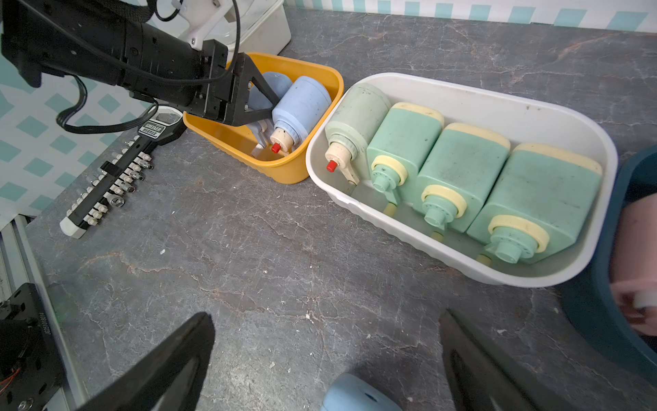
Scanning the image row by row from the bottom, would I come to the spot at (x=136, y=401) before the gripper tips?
Yes.
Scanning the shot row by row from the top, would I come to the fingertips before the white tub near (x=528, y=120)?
No.
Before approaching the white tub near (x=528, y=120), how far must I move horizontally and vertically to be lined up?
Right 19.9 cm and up 5.2 cm.
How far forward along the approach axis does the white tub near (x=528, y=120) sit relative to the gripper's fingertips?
~17.2 cm.
